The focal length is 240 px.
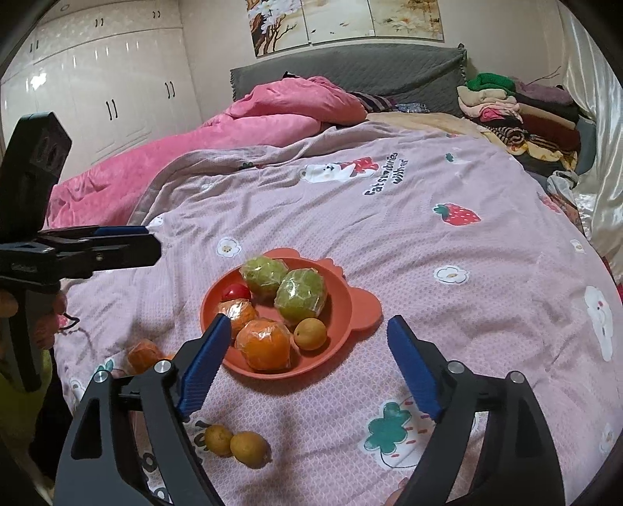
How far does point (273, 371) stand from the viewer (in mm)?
165

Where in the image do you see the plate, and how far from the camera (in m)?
(362,311), 0.183 m

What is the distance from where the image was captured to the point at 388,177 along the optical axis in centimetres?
41.1

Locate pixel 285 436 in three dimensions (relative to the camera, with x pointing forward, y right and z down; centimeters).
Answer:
(12.8, -1.6, 12.2)

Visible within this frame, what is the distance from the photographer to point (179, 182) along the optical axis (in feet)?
1.486

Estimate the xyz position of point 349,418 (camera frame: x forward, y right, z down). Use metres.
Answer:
(0.128, 0.027, 0.104)

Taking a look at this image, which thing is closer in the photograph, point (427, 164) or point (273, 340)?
point (273, 340)

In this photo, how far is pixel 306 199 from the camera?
368 millimetres

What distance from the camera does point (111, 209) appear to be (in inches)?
15.14

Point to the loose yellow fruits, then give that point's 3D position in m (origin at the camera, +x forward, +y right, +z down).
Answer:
(241, 444), at (0.117, -0.044, 0.123)

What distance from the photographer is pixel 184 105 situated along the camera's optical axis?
2105mm

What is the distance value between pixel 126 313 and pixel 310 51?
226.1 cm

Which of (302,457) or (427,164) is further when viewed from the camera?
(427,164)

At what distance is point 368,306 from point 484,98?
161.6 cm

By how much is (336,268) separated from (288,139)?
597 millimetres

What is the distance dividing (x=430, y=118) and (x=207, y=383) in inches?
58.54

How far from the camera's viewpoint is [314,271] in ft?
0.720

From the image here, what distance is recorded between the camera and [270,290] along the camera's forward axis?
22.6 cm

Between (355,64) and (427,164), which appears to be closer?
(427,164)
